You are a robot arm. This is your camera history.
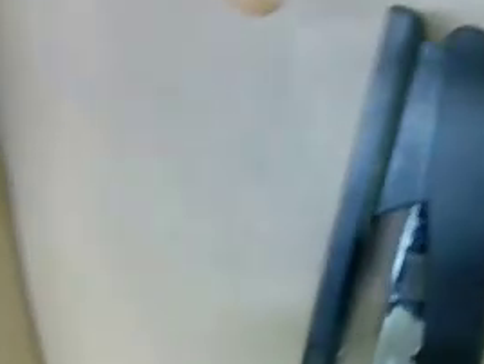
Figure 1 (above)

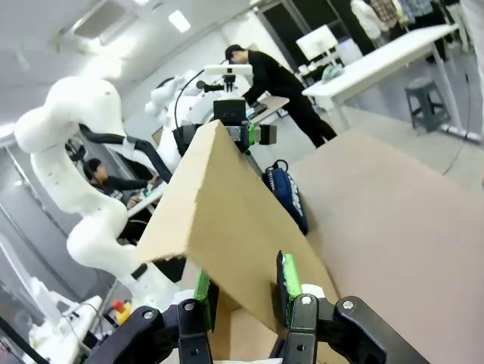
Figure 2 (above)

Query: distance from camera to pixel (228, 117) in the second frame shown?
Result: 41.3 cm, roughly.
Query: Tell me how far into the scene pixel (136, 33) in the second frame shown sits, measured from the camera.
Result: Looks like 305.1 cm.
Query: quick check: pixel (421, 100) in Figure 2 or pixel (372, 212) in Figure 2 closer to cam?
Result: Pixel (372, 212) in Figure 2 is in front.
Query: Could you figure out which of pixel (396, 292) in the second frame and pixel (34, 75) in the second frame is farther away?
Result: It would be pixel (34, 75) in the second frame.
